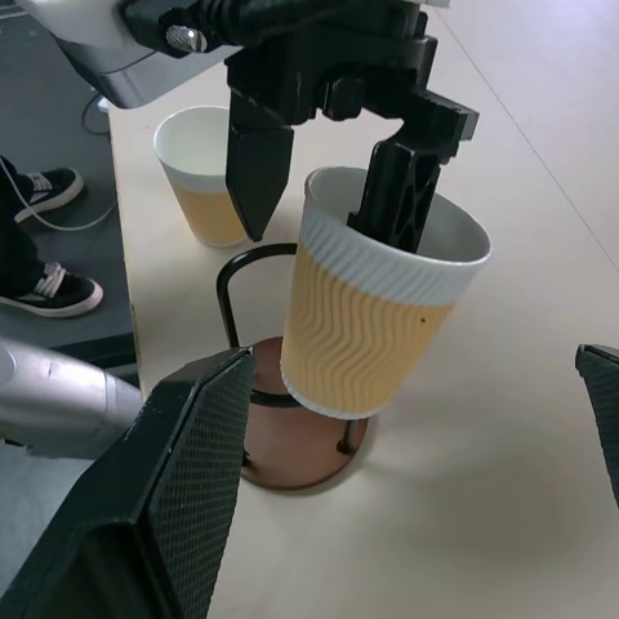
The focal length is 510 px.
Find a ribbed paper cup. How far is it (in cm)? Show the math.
Pixel: (366, 317)
Edges: (290, 285), (453, 308)
Size in pixels = sqrt((453 - 290)**2 + (308 - 285)**2) = 165 px
Physical size ~ 6.5 cm
Depth = focal length * physical size / size in pixels = 510 * 6.5 / 165 = 20.1 cm
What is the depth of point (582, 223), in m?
0.478
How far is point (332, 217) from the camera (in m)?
0.172
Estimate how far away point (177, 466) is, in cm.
6.5
